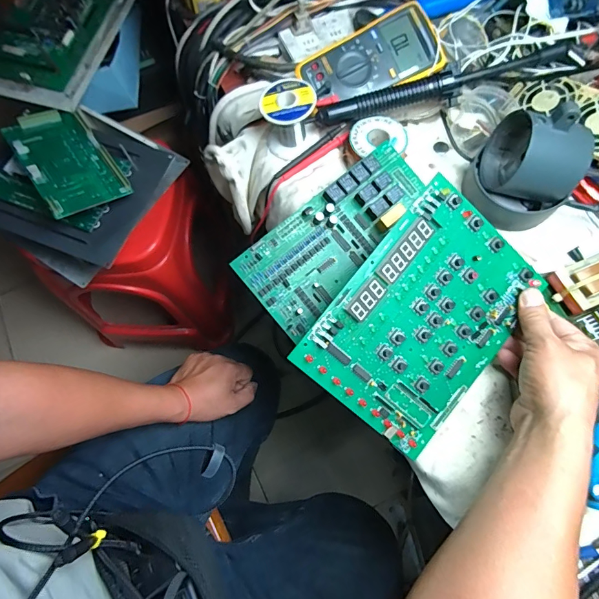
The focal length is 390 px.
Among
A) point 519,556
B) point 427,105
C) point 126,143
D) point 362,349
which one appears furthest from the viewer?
point 126,143

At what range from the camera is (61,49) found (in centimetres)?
66.0

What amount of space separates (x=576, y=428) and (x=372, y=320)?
0.559 ft

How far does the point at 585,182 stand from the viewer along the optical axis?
460 mm

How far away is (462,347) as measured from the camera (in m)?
0.375

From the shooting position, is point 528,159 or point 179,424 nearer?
point 528,159

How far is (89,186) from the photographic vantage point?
0.593 metres

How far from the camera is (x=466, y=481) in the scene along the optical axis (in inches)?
14.33

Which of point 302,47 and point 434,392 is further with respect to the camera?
point 302,47

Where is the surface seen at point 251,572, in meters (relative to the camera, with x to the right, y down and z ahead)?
(-0.060, 0.339, 0.478)

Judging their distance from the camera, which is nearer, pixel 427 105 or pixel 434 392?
pixel 434 392

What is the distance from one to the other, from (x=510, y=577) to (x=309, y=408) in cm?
80.1

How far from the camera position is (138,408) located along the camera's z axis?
43.6cm

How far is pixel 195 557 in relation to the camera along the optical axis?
380 mm

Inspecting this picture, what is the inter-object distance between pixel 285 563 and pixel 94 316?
27.76 inches

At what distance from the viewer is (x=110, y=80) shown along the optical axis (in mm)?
699

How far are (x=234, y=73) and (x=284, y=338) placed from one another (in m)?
0.681

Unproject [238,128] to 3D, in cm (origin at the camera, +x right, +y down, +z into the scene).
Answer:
(-8.4, -23.3, 53.5)

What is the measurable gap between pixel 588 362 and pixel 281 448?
2.598 ft

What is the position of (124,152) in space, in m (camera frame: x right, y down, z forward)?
(-0.294, -0.246, 0.655)

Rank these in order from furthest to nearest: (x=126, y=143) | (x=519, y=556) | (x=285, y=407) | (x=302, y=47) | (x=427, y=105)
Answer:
(x=285, y=407) → (x=126, y=143) → (x=302, y=47) → (x=427, y=105) → (x=519, y=556)

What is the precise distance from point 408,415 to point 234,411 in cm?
26.1

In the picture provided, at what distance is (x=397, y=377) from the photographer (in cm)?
36.2
